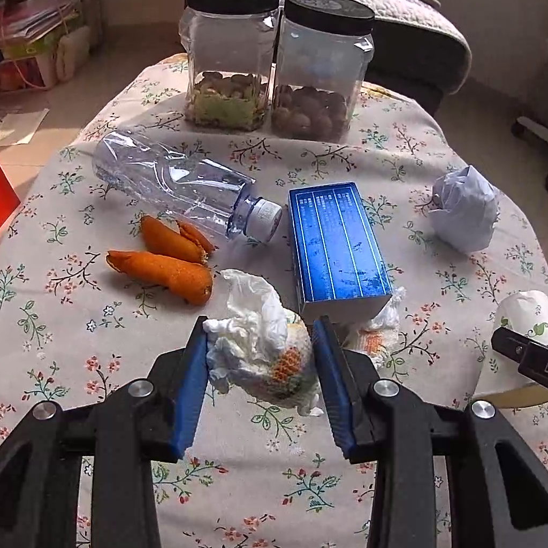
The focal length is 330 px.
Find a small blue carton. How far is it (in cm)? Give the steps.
Location: (340, 269)
Endpoints: (294, 259), (379, 249)
Span in pixels = √((379 − 294)² + (259 − 249)²) = 86 px
Real span ≈ 5.8 cm
Depth = focal length × real span / span in pixels = 330 × 5.8 / 86 = 22.3 cm
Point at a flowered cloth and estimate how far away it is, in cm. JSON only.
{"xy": [263, 503], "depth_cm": 16.6}
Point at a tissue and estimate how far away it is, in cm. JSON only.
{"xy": [464, 197], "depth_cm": 25.6}
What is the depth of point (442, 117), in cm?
96.1
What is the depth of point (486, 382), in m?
0.182
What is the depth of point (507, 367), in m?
0.170
